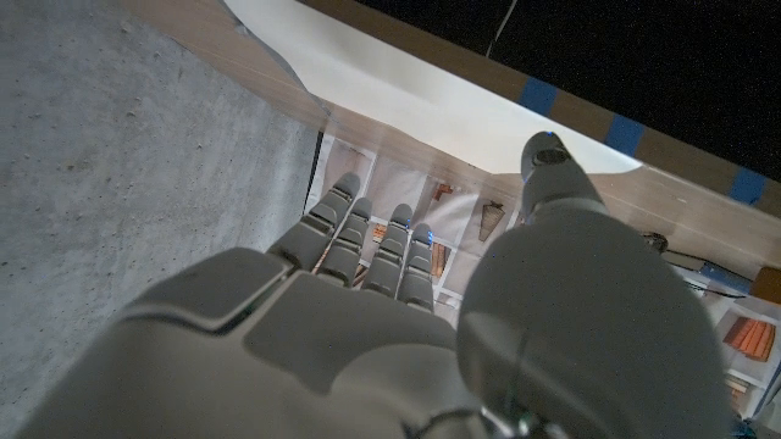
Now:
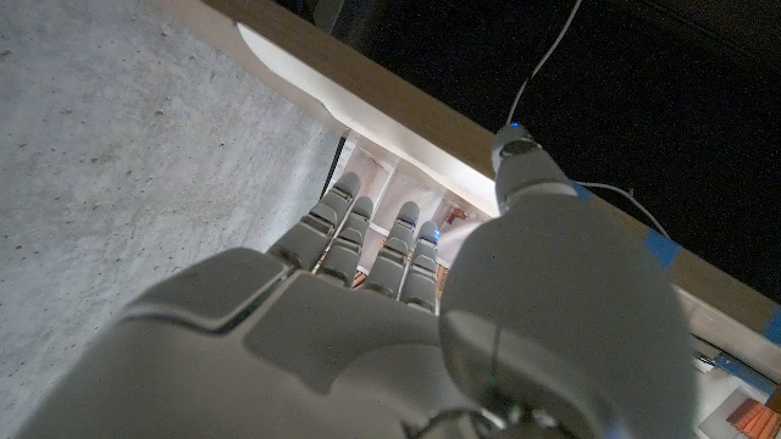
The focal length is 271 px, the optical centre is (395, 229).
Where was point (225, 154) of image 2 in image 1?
[204, 157]
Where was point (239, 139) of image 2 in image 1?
[216, 140]
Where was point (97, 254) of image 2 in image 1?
[86, 268]
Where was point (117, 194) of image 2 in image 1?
[99, 203]
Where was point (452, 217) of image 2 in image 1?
[439, 193]
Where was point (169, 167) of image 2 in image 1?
[148, 172]
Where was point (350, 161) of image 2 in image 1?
[331, 155]
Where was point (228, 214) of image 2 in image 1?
[216, 220]
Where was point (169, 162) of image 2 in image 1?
[148, 167]
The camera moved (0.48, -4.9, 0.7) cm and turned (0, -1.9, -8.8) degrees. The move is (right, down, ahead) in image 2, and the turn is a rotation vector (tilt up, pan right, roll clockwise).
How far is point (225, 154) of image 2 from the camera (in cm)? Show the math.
In image 1: (204, 157)
Lens distortion: small
Corrected for the turn = (204, 157) rotated by (0, 1.9, 8.8) degrees = (230, 131)
Disparity in y = 131 − 154 = -23 px
Pixels from centre = 131 − 229 = -98 px
Depth = (focal length × move down − pixels from centre × move ahead) / disparity = (271 × (-4.9) − (-98) × 0.7) / (-23) = (-1327.9 − (-68.6)) / (-23) = -1259.3 / (-23) = 54.8 cm
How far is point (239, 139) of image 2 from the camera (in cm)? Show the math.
In image 1: (216, 140)
Lens distortion: small
Corrected for the turn = (216, 140) rotated by (0, 1.9, 8.8) degrees = (244, 117)
Disparity in y = 117 − 139 = -22 px
Pixels from centre = 117 − 229 = -112 px
Depth = (focal length × move down − pixels from centre × move ahead) / disparity = (271 × (-4.9) − (-112) × 0.7) / (-22) = (-1327.9 − (-78.4)) / (-22) = -1249.5 / (-22) = 56.8 cm
